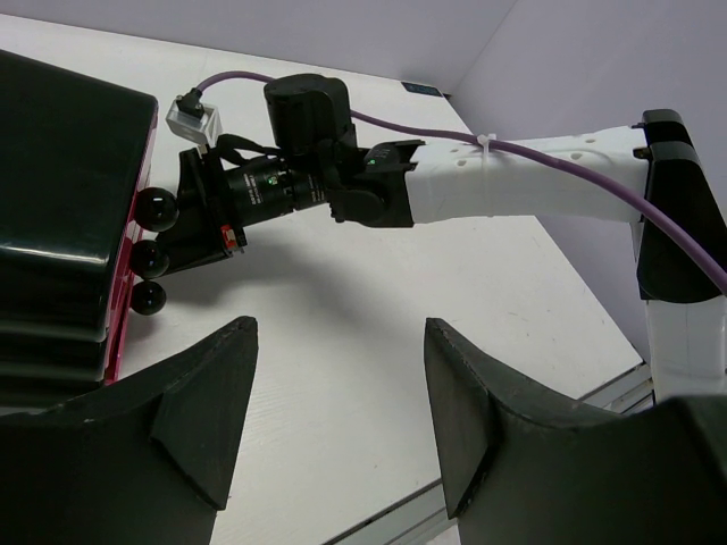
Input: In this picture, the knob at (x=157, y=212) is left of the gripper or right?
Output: left
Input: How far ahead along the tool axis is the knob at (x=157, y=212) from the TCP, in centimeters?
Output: ~13.7 cm
